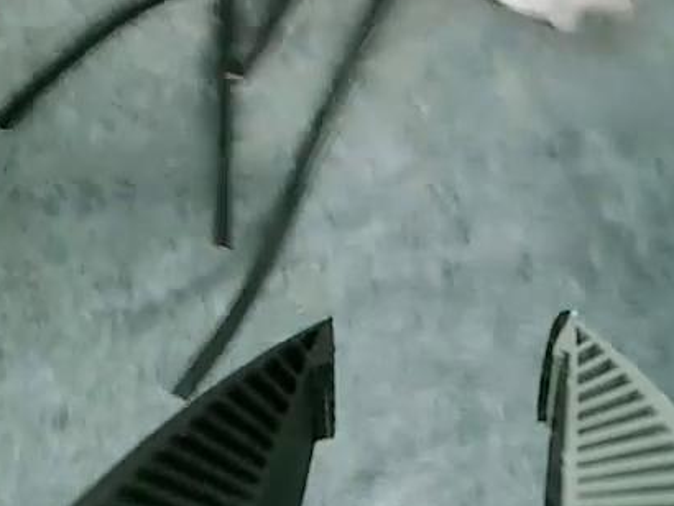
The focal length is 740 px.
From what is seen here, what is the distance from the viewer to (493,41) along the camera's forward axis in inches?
7.67

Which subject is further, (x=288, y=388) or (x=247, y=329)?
(x=247, y=329)

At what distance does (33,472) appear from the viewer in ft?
0.687

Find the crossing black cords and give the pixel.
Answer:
(230, 89)

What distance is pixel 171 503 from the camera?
90 mm

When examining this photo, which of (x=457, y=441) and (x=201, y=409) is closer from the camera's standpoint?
(x=201, y=409)

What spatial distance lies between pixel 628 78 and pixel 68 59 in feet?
0.491

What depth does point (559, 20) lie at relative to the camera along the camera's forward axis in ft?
0.634

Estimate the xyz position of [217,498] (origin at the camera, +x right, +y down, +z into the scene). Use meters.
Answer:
(-0.015, 0.030, 0.093)

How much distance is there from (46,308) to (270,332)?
2.41 inches

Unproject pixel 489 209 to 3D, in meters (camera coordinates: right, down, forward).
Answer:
(0.041, -0.012, 0.197)

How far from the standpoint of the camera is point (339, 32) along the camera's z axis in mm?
198

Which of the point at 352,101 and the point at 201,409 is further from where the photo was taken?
the point at 352,101

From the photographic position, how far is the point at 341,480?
20.4 cm

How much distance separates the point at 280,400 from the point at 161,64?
0.397ft

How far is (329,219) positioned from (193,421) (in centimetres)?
10.3

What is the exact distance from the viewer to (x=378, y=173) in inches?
7.82

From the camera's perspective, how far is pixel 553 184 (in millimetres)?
195
